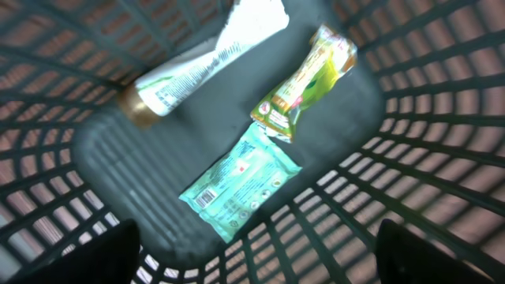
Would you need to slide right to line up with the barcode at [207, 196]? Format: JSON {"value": false}
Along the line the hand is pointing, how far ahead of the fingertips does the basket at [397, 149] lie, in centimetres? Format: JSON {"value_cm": 17.3}
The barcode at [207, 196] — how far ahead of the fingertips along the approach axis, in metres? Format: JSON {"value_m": 0.189}
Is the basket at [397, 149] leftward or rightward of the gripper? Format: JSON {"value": "right"}
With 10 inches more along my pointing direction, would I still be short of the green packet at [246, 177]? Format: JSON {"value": false}
